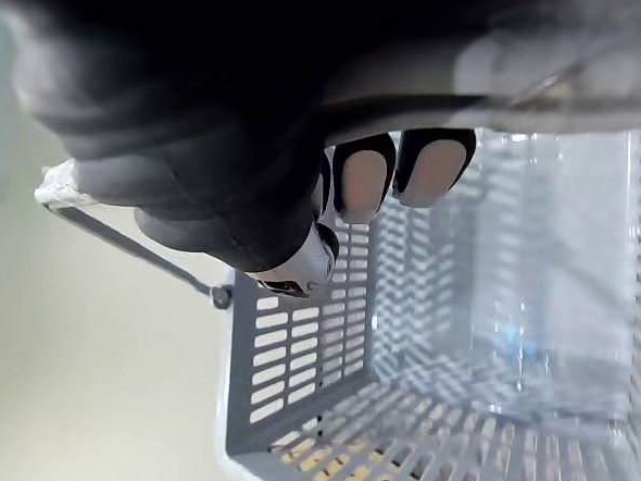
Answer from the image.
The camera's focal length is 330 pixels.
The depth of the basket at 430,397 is 0.332 m.
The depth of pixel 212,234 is 0.074 m.
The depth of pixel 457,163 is 0.093 m.
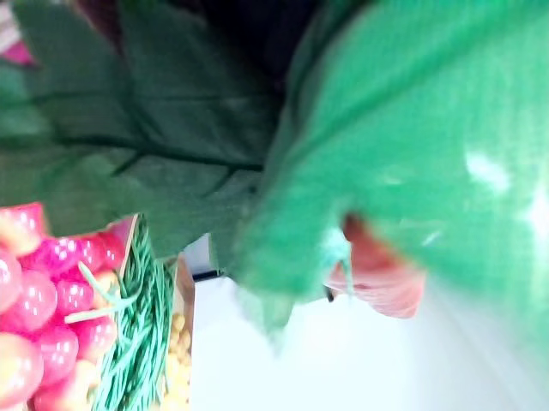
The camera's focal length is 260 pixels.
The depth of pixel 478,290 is 0.062 m.
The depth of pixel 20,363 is 0.212 m.
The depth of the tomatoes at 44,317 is 0.257 m.
